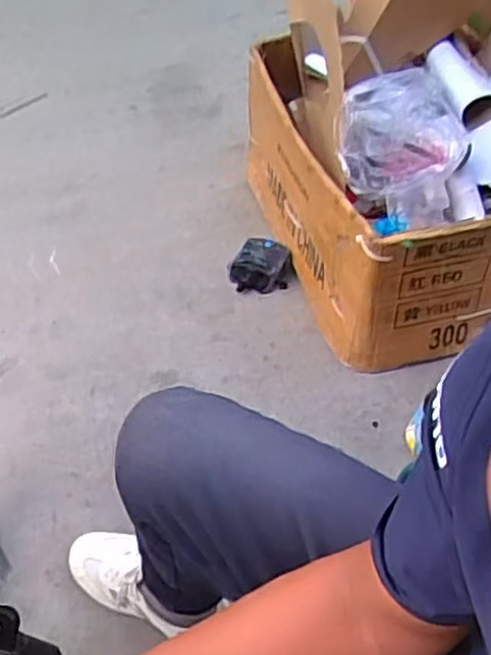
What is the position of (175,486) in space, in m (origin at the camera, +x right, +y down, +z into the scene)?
(-0.053, 0.121, 0.539)

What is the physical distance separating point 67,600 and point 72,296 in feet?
2.00

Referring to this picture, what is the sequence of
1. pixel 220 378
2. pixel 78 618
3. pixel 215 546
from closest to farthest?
pixel 215 546
pixel 78 618
pixel 220 378

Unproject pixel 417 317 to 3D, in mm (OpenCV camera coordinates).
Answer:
(269, -16, 1129)

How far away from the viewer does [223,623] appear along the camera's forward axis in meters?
0.48

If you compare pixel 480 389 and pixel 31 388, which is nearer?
pixel 480 389

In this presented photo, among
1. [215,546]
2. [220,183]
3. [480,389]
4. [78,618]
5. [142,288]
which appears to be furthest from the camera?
[220,183]

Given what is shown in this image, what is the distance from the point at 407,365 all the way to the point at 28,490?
653 mm

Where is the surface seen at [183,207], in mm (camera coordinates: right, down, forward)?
(-134, -260, 1549)

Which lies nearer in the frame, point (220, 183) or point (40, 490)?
point (40, 490)

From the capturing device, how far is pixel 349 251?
108.9cm

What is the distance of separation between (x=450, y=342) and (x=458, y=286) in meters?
0.12

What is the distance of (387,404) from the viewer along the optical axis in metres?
1.16

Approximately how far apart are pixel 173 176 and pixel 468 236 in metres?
0.78

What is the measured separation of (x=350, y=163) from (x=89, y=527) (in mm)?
676

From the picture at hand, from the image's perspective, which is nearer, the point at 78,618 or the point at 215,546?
the point at 215,546

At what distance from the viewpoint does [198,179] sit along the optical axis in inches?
62.60

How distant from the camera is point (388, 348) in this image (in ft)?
3.85

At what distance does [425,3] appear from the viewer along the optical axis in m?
1.19

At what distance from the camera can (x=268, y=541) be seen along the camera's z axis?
0.54m

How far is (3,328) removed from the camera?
135.1 cm

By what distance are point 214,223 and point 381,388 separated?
20.94 inches

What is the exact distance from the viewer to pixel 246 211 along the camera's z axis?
149.7cm
